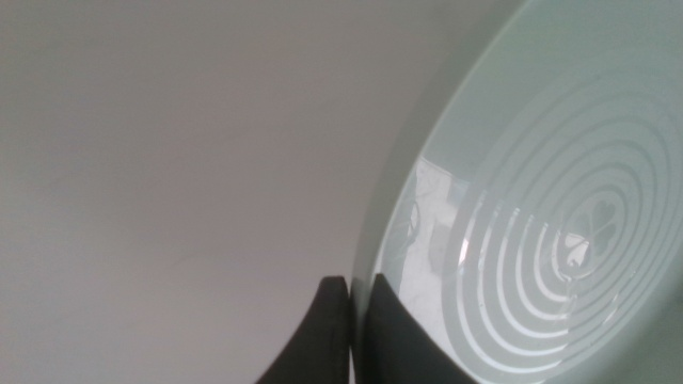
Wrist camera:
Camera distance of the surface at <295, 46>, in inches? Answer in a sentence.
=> It's 6.4 inches away.
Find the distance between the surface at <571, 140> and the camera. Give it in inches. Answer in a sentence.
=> Its depth is about 4.7 inches.
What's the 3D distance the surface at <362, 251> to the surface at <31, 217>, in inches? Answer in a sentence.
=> It's about 4.2 inches.
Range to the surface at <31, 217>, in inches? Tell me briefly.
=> Close to 5.9 inches.
